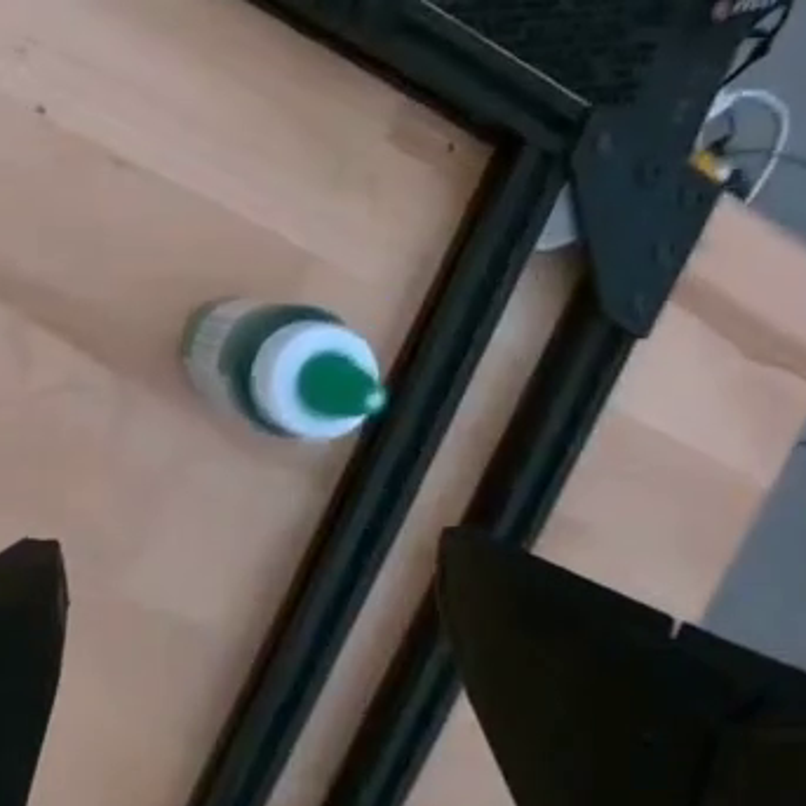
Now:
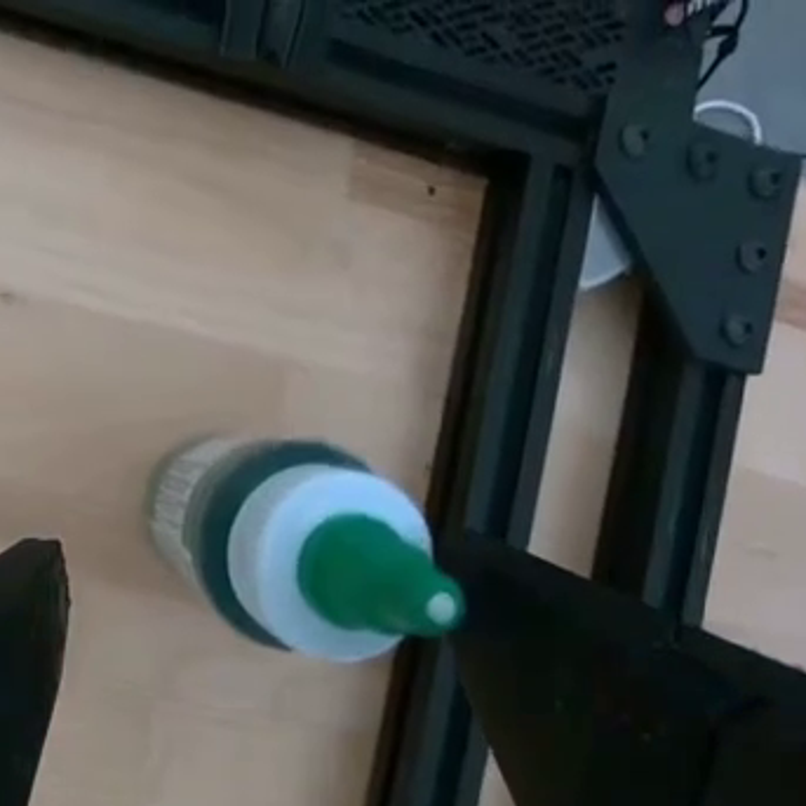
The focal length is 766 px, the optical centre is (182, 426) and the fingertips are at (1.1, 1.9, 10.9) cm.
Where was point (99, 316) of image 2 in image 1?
[182, 190]
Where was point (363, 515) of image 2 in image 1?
[344, 355]
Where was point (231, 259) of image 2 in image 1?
[287, 167]
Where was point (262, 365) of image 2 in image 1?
[292, 253]
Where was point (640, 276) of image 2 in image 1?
[583, 248]
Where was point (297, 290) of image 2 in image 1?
[331, 202]
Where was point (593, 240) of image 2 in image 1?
[555, 214]
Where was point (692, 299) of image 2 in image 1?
[613, 274]
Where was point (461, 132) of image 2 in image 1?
[482, 110]
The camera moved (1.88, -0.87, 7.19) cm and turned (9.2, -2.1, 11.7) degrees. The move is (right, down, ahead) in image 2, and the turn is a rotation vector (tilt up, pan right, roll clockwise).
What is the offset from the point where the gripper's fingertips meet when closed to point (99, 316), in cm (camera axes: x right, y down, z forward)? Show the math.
Match in image 1: (182, 190)
Lens distortion: small
Without the rotation = (182, 190) rotated by (-9.2, 2.1, -11.7) degrees = (176, 321)
Disparity in x = 176 - 99 = 77 px
Pixels from centre = 176 - 182 = -6 px
Depth = (focal length * move right - pixels from centre * move ahead) / disparity = (766 * 1.88 - (-6) * 7.19) / 77 = (1440.08 - (-43.14)) / 77 = 1483.22 / 77 = 19.3 cm
Right of the camera = (x - centre x) * depth / focal length = (99 - 182) * 19.3 / 766 = -2.1 cm
Down from the camera = (y - centre y) * depth / focal length = (316 - 426) * 19.3 / 766 = -2.8 cm
From the fingertips = (right, down, depth) - fingertips = (-2.1, -2.8, 19.3) - (1.1, 1.9, 10.9) = (-3.2, -4.7, 8.4) cm
Would closing now pinch that exact spot? no
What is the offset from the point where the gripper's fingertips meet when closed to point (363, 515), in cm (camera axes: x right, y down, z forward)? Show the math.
Match in image 1: (344, 355)
Lens distortion: small
Without the rotation = (344, 355) rotated by (-9.2, 2.1, -11.7) degrees = (367, 443)
Disparity in y = 443 - 515 = -72 px
Pixels from centre = 443 - 426 = 17 px
Depth = (focal length * move down - pixels from centre * move ahead) / disparity = (766 * (-0.87) - 17 * 7.19) / (-72) = (-666.42 - 122.23) / (-72) = -788.65 / (-72) = 11.0 cm
Right of the camera = (x - centre x) * depth / focal length = (363 - 182) * 11.0 / 766 = 2.6 cm
Down from the camera = (y - centre y) * depth / focal length = (515 - 426) * 11.0 / 766 = 1.3 cm
From the fingertips = (right, down, depth) - fingertips = (2.6, 1.3, 11.0) - (1.1, 1.9, 10.9) = (1.5, -0.6, 0.1) cm
Would closing now pinch that exact spot? yes
